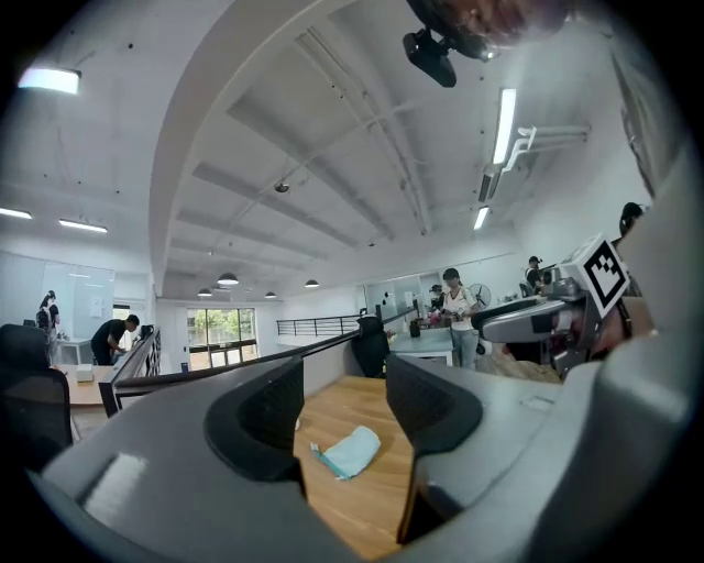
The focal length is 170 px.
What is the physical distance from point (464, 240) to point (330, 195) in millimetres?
4501

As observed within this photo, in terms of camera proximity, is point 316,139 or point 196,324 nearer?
point 316,139

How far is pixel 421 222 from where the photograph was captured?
4.529m

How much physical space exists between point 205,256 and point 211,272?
59.03 inches

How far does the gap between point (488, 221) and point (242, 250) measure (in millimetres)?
8209

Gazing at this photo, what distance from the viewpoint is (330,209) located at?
4.148 metres

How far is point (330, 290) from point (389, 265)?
276.4cm

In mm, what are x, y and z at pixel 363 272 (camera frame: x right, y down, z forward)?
(638, -226, 6506)

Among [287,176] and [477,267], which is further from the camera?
[477,267]

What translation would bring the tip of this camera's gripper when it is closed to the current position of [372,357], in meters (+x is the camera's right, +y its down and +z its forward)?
(0.205, 0.632, 1.213)

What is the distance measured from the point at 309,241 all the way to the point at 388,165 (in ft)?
13.041

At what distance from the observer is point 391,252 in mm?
6087

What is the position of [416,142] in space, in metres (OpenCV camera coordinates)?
(1.084, -2.134, 2.063)

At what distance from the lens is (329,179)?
9.432 feet

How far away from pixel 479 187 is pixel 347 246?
184.51 inches

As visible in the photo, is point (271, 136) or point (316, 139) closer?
point (271, 136)

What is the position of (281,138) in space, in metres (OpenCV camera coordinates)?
(-0.957, -2.027, 1.877)

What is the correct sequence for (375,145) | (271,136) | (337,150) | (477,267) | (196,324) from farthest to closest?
1. (196,324)
2. (477,267)
3. (337,150)
4. (375,145)
5. (271,136)

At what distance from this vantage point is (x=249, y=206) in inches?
131.60

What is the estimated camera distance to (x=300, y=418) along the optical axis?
62.7 centimetres

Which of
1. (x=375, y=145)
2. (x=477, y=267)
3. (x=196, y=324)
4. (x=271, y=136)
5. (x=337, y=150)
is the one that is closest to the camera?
(x=271, y=136)

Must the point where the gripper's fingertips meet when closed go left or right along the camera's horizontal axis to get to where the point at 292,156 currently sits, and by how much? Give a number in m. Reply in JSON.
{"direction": "left", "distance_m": 0.846}

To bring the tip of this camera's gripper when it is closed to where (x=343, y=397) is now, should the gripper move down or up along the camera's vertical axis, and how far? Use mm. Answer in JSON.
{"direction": "down", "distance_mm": 623}

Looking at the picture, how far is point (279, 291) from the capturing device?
7947 mm

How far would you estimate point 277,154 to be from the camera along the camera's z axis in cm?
224.3

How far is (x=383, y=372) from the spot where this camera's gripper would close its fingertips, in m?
1.469

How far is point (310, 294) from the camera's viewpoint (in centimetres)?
751.9
